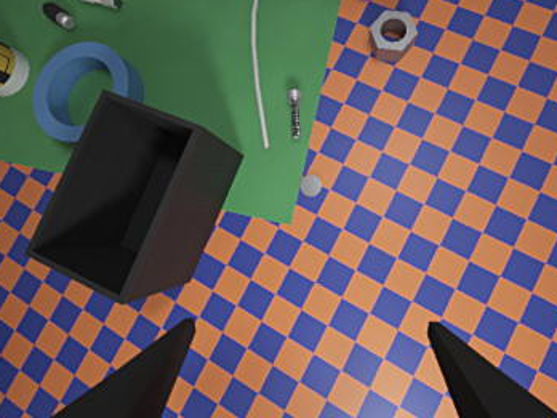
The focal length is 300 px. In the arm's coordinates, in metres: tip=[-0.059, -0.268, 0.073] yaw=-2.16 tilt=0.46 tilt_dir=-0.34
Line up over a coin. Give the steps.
Coin: pixel (311, 184)
Where the gripper would land: (333, 268)
Offset right in the picture: about -0.022 m
Offset up in the picture: about 0.078 m
Picture right, in the arm's axes = (cos(yaw), sin(yaw)) = (cos(-2.16), sin(-2.16)) = (-0.556, -0.831)
Picture up, in the arm's axes = (-sin(yaw), cos(yaw)) = (0.831, -0.556)
Move = offset right * picture right + offset up * picture up = -0.022 * (-0.556, -0.831) + 0.078 * (0.831, -0.556) = (0.077, -0.025) m
Goal = tip + move = (-0.059, -0.268) + (0.077, -0.025) = (0.018, -0.293) m
Distance to move = sqrt(0.077^2 + (-0.025)^2) = 0.081 m
Lined up before the move (within 0.02 m)? 0.081 >= 0.02, so no
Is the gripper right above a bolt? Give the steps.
Bolt: pixel (295, 111)
Where the gripper would land: (333, 268)
Offset right in the picture: about -0.037 m
Offset up in the picture: about 0.149 m
Picture right, in the arm's axes = (cos(yaw), sin(yaw)) = (cos(-2.16), sin(-2.16)) = (-0.556, -0.831)
Picture up, in the arm's axes = (-sin(yaw), cos(yaw)) = (0.831, -0.556)
Move = offset right * picture right + offset up * picture up = -0.037 * (-0.556, -0.831) + 0.149 * (0.831, -0.556) = (0.144, -0.052) m
Goal = tip + move = (-0.059, -0.268) + (0.144, -0.052) = (0.085, -0.320) m
Distance to move = sqrt(0.144^2 + (-0.052)^2) = 0.153 m
Lined up (within 0.02 m)? 0.153 >= 0.02, so no
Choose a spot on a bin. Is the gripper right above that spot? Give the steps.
Bin: pixel (127, 199)
Where the gripper would land: (333, 268)
Offset right in the picture: about -0.198 m
Offset up in the picture: about 0.062 m
Picture right, in the arm's axes = (cos(yaw), sin(yaw)) = (cos(-2.16), sin(-2.16)) = (-0.556, -0.831)
Picture up, in the arm's axes = (-sin(yaw), cos(yaw)) = (0.831, -0.556)
Move = offset right * picture right + offset up * picture up = -0.198 * (-0.556, -0.831) + 0.062 * (0.831, -0.556) = (0.162, 0.130) m
Goal = tip + move = (-0.059, -0.268) + (0.162, 0.130) = (0.103, -0.138) m
Distance to move = sqrt(0.162^2 + 0.130^2) = 0.208 m
Lined up (within 0.02 m)? 0.208 >= 0.02, so no
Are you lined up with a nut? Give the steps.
Nut: pixel (396, 26)
Where the gripper would land: (333, 268)
Offset right in the picture: about 0.061 m
Offset up in the picture: about 0.233 m
Picture right, in the arm's axes = (cos(yaw), sin(yaw)) = (cos(-2.16), sin(-2.16)) = (-0.556, -0.831)
Picture up, in the arm's axes = (-sin(yaw), cos(yaw)) = (0.831, -0.556)
Move = offset right * picture right + offset up * picture up = 0.061 * (-0.556, -0.831) + 0.233 * (0.831, -0.556) = (0.160, -0.180) m
Goal = tip + move = (-0.059, -0.268) + (0.160, -0.180) = (0.101, -0.448) m
Distance to move = sqrt(0.160^2 + (-0.180)^2) = 0.241 m
Lined up (within 0.02 m)? 0.241 >= 0.02, so no
